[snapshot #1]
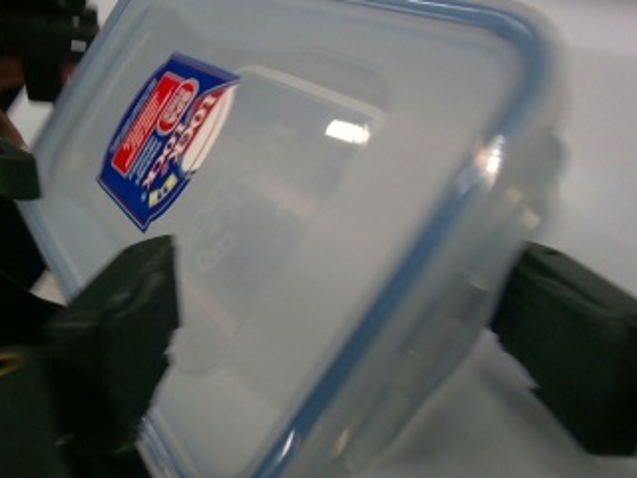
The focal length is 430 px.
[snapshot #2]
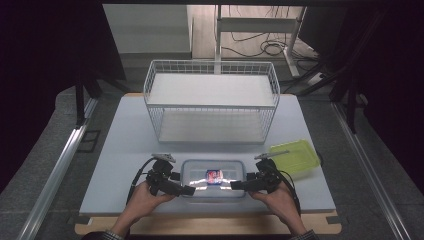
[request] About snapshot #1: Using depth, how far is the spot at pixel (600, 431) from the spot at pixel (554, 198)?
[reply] 0.085 meters
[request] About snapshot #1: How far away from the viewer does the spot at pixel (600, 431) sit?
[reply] 0.071 meters
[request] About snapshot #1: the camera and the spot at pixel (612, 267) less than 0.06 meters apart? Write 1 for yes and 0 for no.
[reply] 0
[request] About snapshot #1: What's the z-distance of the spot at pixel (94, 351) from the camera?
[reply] 0.062 meters
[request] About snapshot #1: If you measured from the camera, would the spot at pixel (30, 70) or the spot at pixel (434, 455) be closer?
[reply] the spot at pixel (434, 455)
